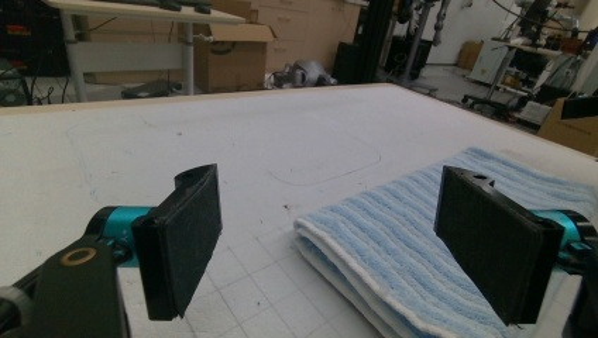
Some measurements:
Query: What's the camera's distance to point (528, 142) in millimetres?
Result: 484
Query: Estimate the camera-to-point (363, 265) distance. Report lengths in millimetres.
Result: 179
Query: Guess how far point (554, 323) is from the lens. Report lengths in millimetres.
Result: 183
